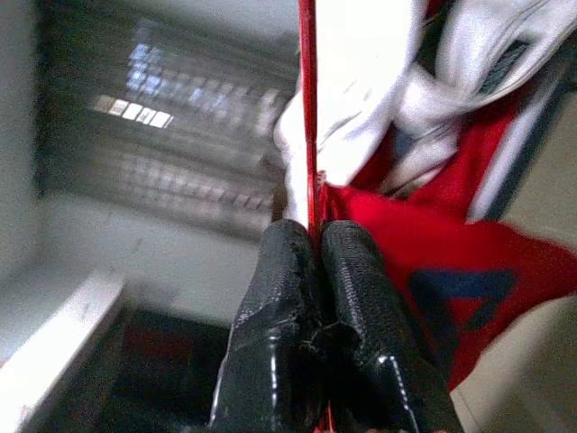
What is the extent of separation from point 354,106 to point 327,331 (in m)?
0.270

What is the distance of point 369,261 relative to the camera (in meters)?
0.072

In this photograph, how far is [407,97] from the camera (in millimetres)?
295

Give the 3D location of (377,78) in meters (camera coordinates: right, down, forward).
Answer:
(0.071, -0.105, 0.280)

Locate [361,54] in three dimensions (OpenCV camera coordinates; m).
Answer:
(0.061, -0.128, 0.289)

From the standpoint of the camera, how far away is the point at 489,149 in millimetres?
301

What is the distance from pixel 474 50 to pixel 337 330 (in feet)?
0.864

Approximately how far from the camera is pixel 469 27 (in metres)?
0.260

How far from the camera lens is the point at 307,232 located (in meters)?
0.083

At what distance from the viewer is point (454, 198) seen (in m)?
0.320

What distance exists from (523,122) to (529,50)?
6.7 cm

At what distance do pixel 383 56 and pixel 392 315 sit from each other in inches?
10.11

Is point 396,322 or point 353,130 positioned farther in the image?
point 353,130

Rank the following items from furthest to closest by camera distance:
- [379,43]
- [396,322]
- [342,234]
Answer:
1. [379,43]
2. [342,234]
3. [396,322]

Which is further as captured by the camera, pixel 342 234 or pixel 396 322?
pixel 342 234

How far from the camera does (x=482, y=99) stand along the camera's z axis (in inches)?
9.57

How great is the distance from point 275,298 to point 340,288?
14 millimetres

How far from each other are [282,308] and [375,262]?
2.3cm

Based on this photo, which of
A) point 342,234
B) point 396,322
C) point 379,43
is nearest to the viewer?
point 396,322

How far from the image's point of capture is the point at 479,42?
0.250 metres

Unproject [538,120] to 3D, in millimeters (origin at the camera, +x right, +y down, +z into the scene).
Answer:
(191, -71, 272)

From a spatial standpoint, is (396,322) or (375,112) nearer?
(396,322)

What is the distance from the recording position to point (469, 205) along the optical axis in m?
0.316
